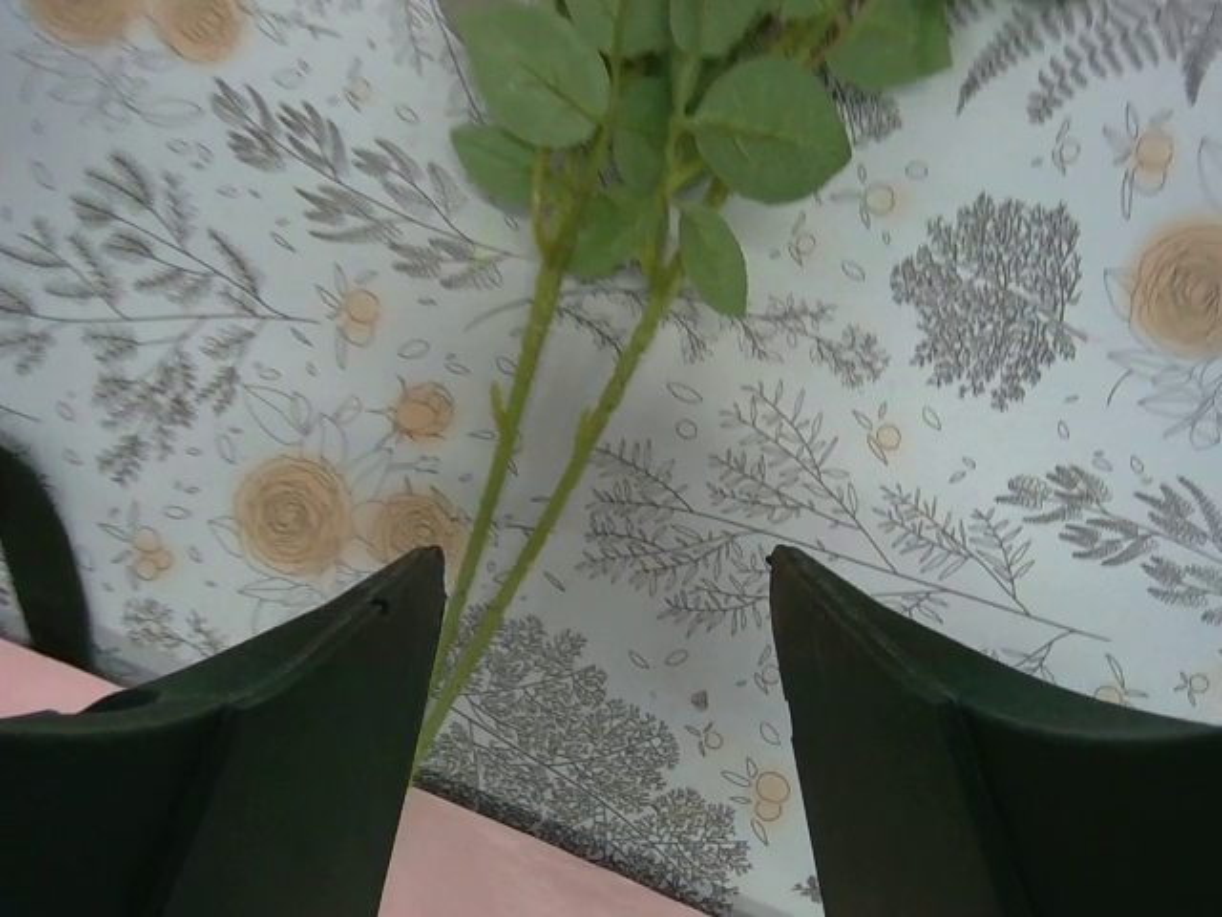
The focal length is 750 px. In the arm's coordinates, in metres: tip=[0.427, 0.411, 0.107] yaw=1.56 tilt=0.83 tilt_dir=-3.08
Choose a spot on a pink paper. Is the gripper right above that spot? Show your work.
Pink paper: at (461, 864)
Going straight down, the gripper lands at: (628, 515)
Offset right in the image ≈ -0.053 m
Offset up in the image ≈ -0.115 m
Image right, in the arm's axes = (cos(yaw), sin(yaw)) = (cos(1.56), sin(1.56)) = (0.011, 1.000)
Image up, in the arm's axes = (-sin(yaw), cos(yaw)) = (-1.000, 0.011)
Move = offset right × image right + offset up × image up = -0.053 × (0.011, 1.000) + (-0.115) × (-1.000, 0.011) = (0.114, -0.054) m
Goal = tip + move = (0.427, 0.411) + (0.114, -0.054) = (0.541, 0.357) m
Length of the move = √(0.114² + (-0.054)²) = 0.126 m
Lined up (within 0.02 m)? 0.126 ≥ 0.02, so no
